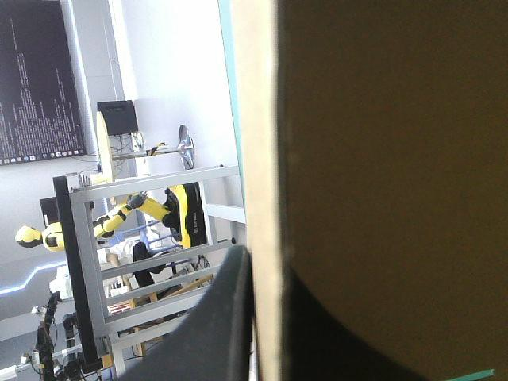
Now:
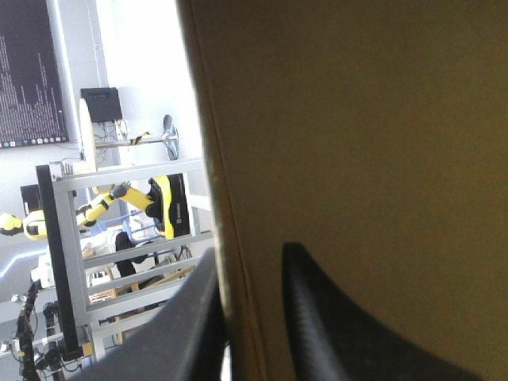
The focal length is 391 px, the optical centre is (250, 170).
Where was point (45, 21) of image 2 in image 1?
[62, 37]
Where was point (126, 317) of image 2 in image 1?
[145, 328]
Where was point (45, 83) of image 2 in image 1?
[63, 98]
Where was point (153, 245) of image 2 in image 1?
[171, 255]
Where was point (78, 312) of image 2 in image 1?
[97, 323]
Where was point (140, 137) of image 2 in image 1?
[156, 148]
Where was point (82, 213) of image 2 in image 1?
[100, 224]
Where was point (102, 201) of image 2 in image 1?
[120, 211]
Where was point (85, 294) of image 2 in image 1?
[103, 304]
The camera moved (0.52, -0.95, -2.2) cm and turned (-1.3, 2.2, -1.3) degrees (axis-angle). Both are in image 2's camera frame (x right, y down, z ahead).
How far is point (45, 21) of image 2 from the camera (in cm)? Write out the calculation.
In image 1: (62, 37)
Lens distortion: small
Corrected for the turn = (62, 37) rotated by (1.3, -2.2, 1.3) degrees = (45, 20)
Shift in y = 20 - 21 = -1 px, too small to triangulate
Estimated depth ≈ 429.2 cm
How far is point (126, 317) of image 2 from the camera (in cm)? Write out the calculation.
In image 1: (145, 328)
Lens distortion: small
Corrected for the turn = (145, 328) rotated by (1.3, -2.2, 1.3) degrees = (126, 317)
Shift in x = 126 - 126 = 0 px, too small to triangulate
Estimated depth ≈ 179.2 cm
